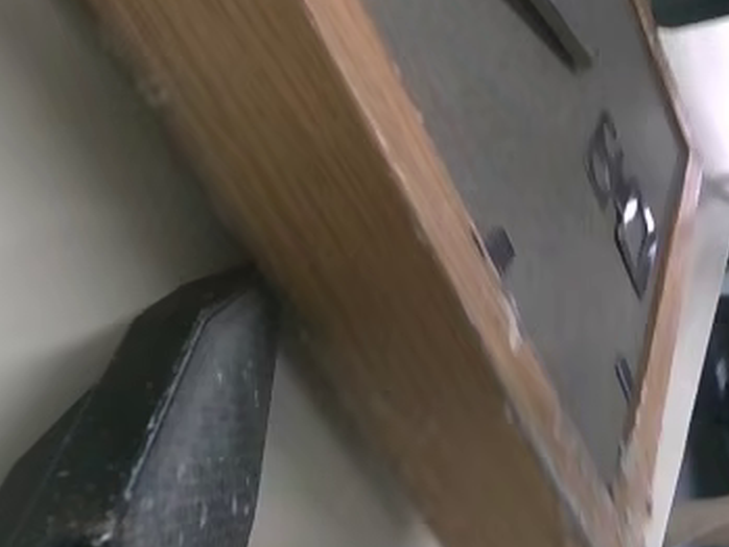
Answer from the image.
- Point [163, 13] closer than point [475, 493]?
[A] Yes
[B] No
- A
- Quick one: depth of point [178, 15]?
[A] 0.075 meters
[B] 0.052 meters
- A
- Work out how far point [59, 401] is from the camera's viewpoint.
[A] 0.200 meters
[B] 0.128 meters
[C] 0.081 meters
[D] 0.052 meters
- C
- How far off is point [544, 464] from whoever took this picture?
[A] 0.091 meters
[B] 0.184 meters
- A
